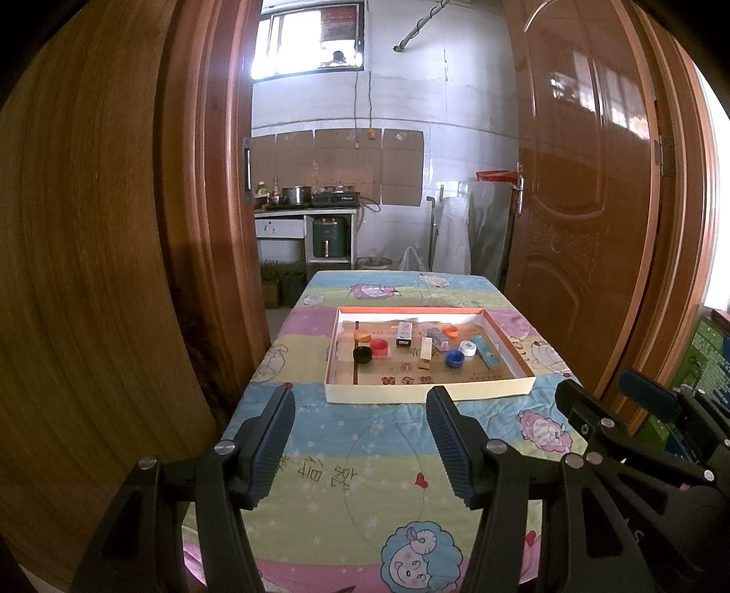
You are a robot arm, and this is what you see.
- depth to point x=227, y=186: 0.302 m
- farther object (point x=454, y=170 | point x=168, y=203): point x=454, y=170
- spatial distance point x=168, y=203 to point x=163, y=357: 0.177 m
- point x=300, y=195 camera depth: 1.801 m
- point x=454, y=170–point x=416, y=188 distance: 0.373 m
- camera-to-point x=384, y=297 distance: 0.675 m
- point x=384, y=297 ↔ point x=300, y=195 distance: 1.471 m
